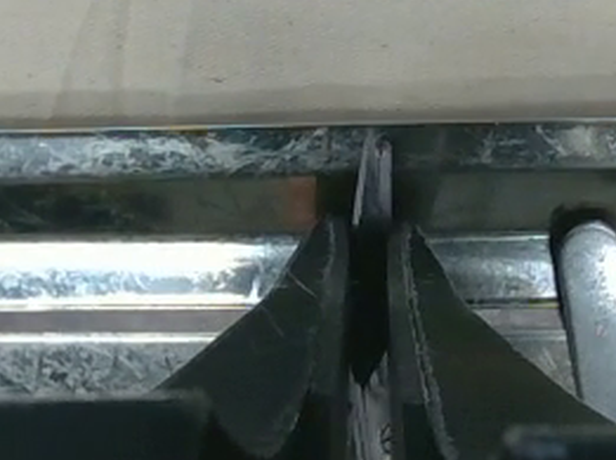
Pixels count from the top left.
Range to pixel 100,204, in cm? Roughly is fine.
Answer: 16 cm
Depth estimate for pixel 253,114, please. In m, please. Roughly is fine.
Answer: 0.15 m
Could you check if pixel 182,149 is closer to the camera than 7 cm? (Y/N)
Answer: N
